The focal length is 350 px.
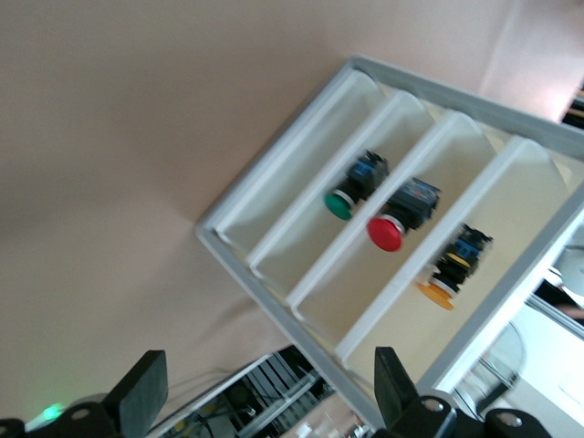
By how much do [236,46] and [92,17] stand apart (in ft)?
0.397

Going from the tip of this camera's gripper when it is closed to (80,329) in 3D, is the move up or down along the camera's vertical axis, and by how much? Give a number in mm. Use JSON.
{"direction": "down", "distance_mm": 58}

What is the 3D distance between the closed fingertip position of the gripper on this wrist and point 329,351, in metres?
0.148

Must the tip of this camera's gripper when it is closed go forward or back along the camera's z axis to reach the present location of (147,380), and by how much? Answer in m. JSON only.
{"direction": "back", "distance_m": 0.034}

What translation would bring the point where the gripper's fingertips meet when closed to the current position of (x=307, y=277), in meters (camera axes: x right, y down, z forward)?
(0.022, -0.011, 0.163)

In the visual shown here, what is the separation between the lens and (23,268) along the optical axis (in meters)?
0.313

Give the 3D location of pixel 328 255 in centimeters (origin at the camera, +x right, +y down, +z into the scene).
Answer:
(3.1, 2.9, 32.5)

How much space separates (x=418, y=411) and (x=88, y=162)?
30.8cm

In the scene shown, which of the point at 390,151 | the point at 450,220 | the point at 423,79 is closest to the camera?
the point at 450,220

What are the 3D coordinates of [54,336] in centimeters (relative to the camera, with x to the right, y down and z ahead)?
(-25.8, 12.2, 37.6)

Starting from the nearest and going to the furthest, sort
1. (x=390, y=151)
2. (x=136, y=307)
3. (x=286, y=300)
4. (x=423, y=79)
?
(x=286, y=300) < (x=423, y=79) < (x=390, y=151) < (x=136, y=307)

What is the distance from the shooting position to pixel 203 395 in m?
0.665

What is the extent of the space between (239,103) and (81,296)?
261mm

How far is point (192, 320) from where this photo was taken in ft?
1.714

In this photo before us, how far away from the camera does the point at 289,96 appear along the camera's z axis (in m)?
0.401

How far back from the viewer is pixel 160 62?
0.291 meters

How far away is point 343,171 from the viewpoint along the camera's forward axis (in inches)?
15.04

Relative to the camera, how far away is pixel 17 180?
10.70 inches

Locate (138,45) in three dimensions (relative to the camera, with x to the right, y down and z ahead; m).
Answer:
(-0.122, -0.139, 0.273)

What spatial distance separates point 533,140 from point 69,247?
432 mm

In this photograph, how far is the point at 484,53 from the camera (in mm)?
624

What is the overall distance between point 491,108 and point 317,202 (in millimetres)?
186

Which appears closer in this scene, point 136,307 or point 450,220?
point 450,220

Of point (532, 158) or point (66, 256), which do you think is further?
point (66, 256)

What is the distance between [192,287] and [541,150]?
1.382 ft

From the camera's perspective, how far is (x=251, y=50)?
338mm

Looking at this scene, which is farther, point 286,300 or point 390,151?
point 390,151
